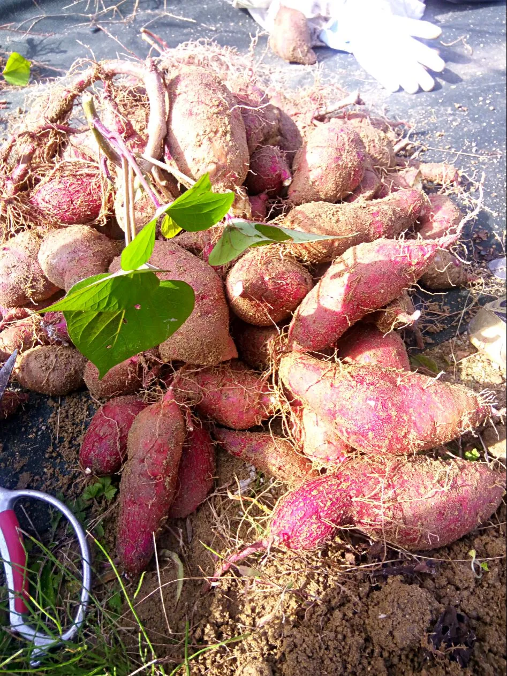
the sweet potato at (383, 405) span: 202 millimetres
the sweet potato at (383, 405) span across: 86 millimetres
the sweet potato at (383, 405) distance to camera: 519 millimetres
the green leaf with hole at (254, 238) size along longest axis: 105 millimetres
